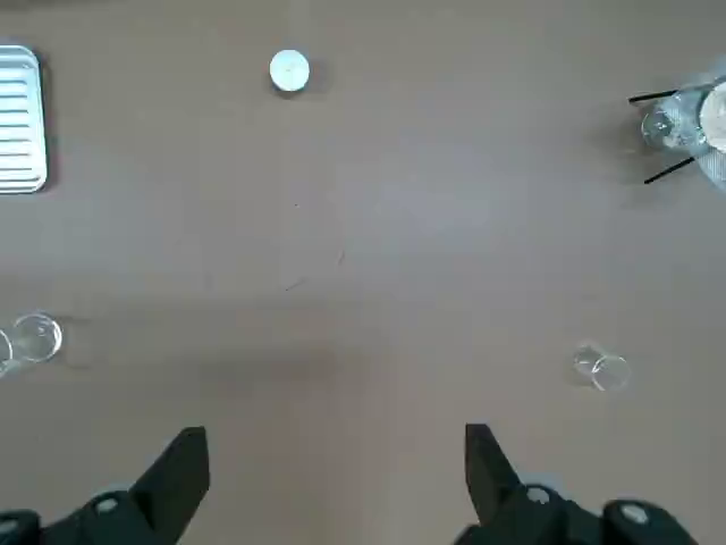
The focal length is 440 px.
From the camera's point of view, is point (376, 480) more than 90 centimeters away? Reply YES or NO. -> NO
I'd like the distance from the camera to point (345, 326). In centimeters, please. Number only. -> 64
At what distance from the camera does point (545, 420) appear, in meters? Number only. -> 0.65
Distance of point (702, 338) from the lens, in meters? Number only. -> 0.64
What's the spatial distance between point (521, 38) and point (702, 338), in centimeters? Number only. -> 51
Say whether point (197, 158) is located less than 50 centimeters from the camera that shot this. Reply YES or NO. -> NO
